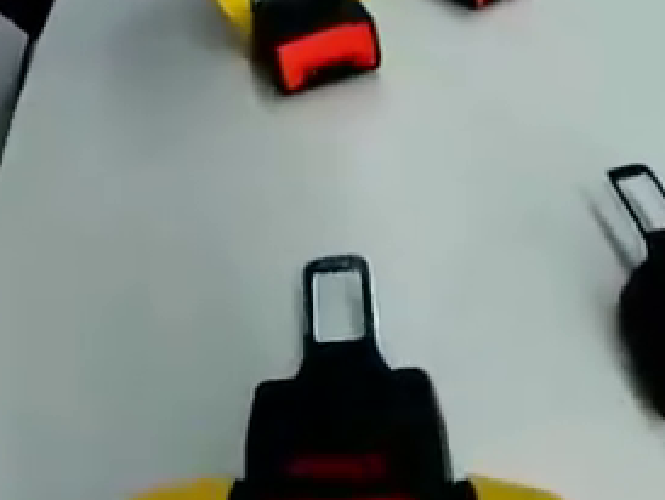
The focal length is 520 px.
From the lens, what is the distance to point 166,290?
0.179 metres

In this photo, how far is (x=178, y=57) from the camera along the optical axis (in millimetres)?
272

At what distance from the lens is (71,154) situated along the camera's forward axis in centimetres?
23.9

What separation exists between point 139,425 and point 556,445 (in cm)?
12.7

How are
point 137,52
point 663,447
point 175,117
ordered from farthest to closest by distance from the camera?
1. point 137,52
2. point 175,117
3. point 663,447

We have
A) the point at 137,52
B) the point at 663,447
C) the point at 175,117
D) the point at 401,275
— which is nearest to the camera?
the point at 663,447

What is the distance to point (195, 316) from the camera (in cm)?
17.0

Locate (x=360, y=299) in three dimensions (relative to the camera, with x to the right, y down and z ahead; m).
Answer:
(0.009, 0.016, 0.163)

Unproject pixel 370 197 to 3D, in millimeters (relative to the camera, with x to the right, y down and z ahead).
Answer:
(14, -19, 188)

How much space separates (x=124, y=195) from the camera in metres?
0.212

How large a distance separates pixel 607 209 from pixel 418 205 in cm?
7.1

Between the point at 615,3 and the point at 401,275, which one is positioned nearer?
the point at 401,275

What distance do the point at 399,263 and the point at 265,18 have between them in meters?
0.138

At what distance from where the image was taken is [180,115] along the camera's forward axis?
0.238 meters

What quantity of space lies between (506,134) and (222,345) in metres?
0.136

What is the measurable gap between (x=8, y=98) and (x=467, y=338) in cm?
34.8

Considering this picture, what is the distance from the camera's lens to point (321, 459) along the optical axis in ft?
0.373

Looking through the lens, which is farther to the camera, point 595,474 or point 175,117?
point 175,117

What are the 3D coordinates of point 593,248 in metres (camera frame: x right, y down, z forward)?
(0.090, -0.001, 0.161)

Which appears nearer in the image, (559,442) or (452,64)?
(559,442)

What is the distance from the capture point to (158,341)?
167 mm

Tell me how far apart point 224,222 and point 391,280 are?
6.9 cm

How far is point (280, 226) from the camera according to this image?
0.187 m
